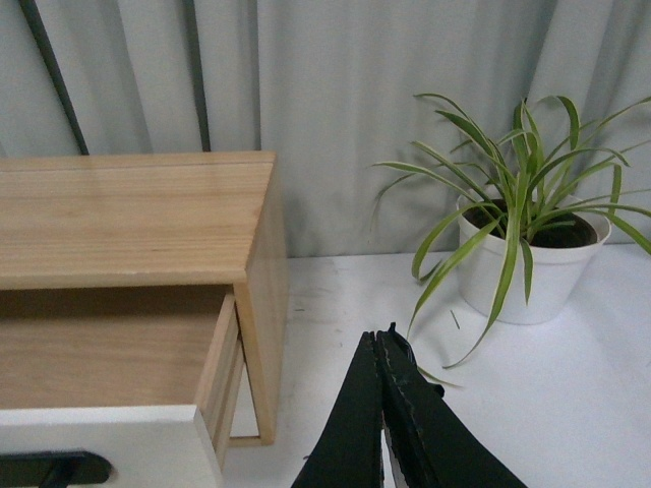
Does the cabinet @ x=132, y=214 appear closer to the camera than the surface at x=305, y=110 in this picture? Yes.
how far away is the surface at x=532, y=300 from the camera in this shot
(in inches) The depth is 19.6 in.
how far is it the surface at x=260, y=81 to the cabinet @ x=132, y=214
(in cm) 23.6 cm or so.
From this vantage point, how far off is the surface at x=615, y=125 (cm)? Around 52.3 cm.
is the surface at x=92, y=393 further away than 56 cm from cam No.
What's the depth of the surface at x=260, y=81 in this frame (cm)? 48.8 cm from the camera.
